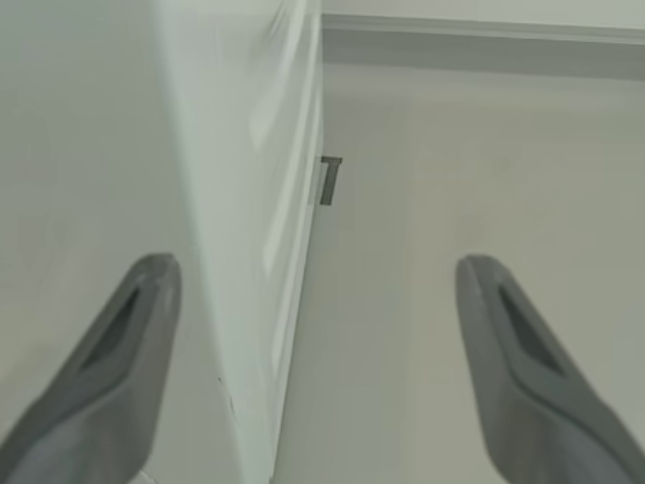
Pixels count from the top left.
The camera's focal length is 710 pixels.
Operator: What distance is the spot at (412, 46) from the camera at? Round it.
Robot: around 88 centimetres
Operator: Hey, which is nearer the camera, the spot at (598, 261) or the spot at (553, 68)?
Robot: the spot at (598, 261)
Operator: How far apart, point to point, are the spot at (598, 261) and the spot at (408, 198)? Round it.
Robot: around 18 centimetres
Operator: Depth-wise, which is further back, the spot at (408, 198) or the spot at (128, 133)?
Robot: the spot at (408, 198)
